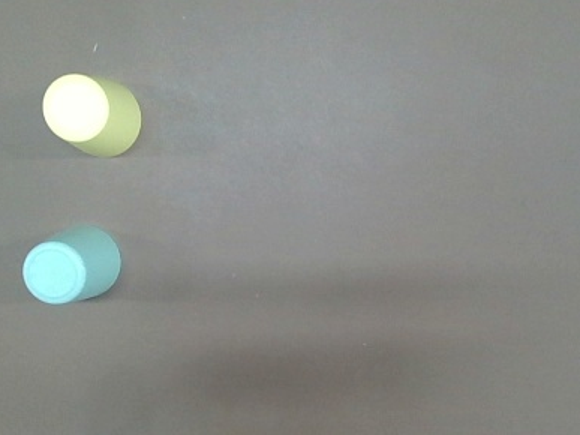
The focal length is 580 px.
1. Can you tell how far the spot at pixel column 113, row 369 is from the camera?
Depth: 59.3 cm.
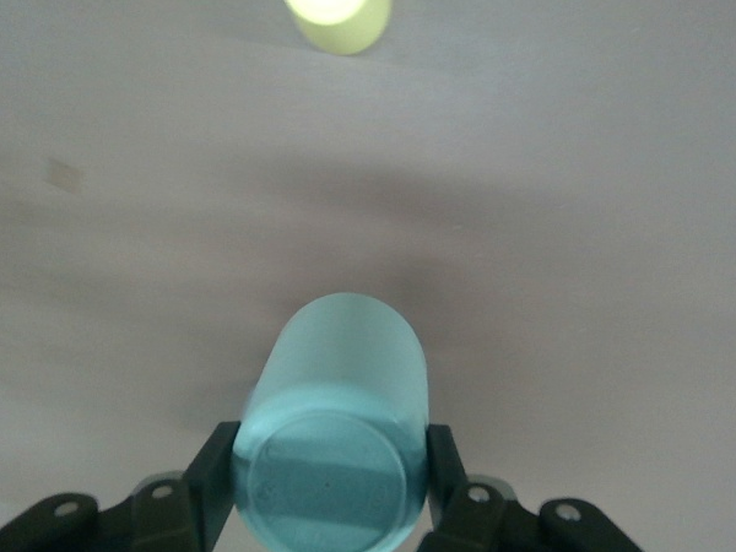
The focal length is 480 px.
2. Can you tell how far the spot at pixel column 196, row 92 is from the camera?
Depth: 38.6 cm.
